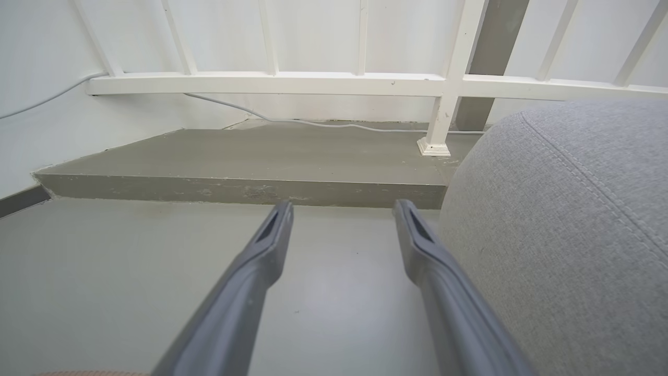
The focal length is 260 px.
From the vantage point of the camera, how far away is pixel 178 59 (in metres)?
0.71

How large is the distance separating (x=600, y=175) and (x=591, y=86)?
0.57 meters

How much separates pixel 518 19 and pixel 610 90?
28.3cm

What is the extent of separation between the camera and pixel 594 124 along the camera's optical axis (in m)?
0.21

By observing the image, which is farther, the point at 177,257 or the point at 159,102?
the point at 159,102

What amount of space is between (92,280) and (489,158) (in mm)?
699

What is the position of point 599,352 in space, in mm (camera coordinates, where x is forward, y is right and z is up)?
(135, 152, -94)

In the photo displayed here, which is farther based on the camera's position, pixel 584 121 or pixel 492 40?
pixel 492 40

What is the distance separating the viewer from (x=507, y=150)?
25.7 centimetres

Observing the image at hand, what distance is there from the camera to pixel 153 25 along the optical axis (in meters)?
0.64

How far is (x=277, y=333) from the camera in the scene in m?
0.40

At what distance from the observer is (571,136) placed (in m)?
0.21

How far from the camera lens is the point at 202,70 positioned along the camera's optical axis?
74.6 centimetres

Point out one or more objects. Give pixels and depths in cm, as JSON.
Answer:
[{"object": "grey cushion", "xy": [563, 235], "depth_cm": 17.7}]

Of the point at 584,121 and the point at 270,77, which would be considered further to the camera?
the point at 270,77

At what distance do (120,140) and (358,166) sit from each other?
68.8 cm

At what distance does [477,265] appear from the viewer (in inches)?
10.38

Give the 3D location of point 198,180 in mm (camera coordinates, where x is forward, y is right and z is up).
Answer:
(603, -319, 14)
